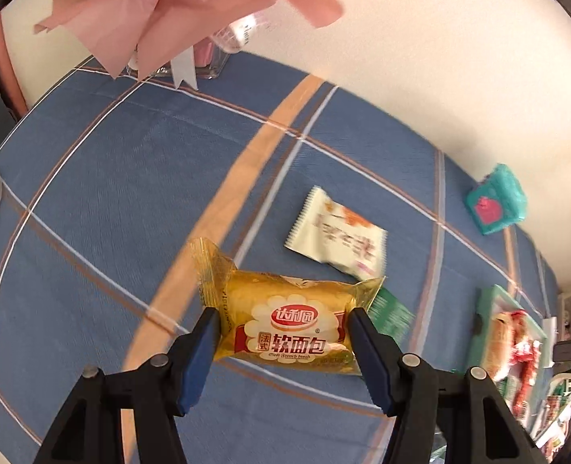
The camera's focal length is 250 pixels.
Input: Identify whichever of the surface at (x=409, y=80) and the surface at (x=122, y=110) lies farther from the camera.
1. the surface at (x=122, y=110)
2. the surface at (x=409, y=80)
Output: 2.
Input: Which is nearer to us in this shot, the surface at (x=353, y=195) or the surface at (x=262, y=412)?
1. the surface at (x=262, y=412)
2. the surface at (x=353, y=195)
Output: 1.
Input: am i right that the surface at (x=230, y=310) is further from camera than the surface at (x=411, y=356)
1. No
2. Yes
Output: 2.
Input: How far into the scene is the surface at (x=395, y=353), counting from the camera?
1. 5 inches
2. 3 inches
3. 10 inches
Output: 2.
